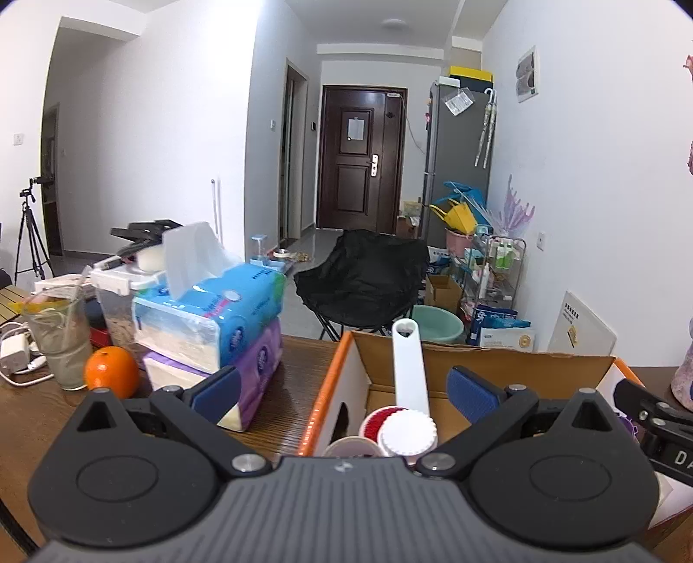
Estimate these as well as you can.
In camera coordinates, the orange fruit at pixel (111, 376) has a depth of 0.25 m.
Measured in 3D, the distance from the orange fruit at pixel (111, 376) to the surface at (516, 367) is 0.42 m.
Seen from the camera, the surface at (516, 367) lies at a depth of 0.30 m.
distance from the surface at (89, 180) to the surface at (449, 39) is roughly 4.26 m
